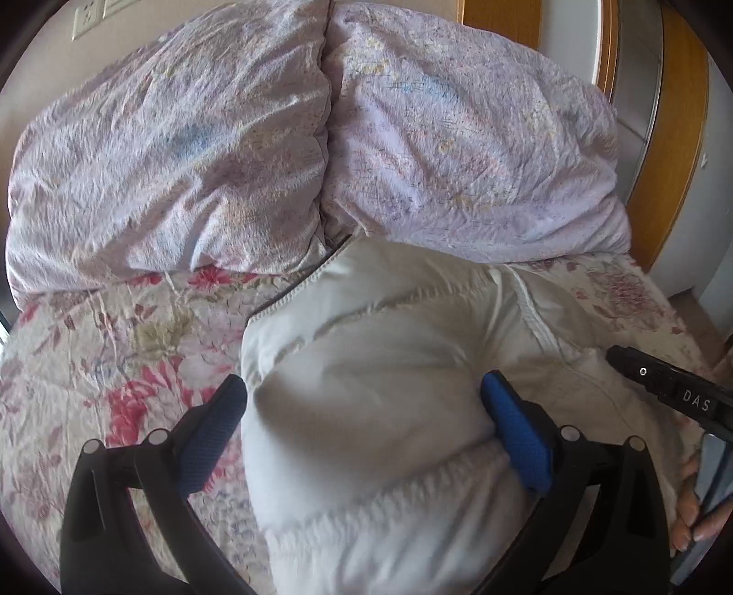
So which is further, the surface at x=555, y=343 or the surface at x=557, y=166?
A) the surface at x=555, y=343
B) the surface at x=557, y=166

B

What is the distance between the camera and the surface at x=407, y=458?
A) 3.8 centimetres
B) 1.8 centimetres
C) 8.1 centimetres
D) 17.1 centimetres

C

Q: distance between the surface at x=555, y=343 and the surface at x=237, y=223?
A) 46.1 centimetres
B) 81.3 centimetres
C) 26.1 centimetres

C

How do the surface at x=237, y=223 and the surface at x=502, y=208 compare, which is closer to the camera?
A) the surface at x=502, y=208
B) the surface at x=237, y=223

B

What's the distance from my viewpoint to the surface at x=405, y=127?
A) 17.5 centimetres
B) 25.2 centimetres

B

Depth estimate for the surface at x=473, y=116, please.
A) 11.5 centimetres
B) 23.8 centimetres
C) 34.2 centimetres
D) 16.6 centimetres

B

What distance is there between the surface at x=502, y=208 and the surface at x=407, y=458?
A) 31.1 centimetres
B) 19.3 centimetres
C) 12.0 centimetres
D) 7.5 centimetres

A

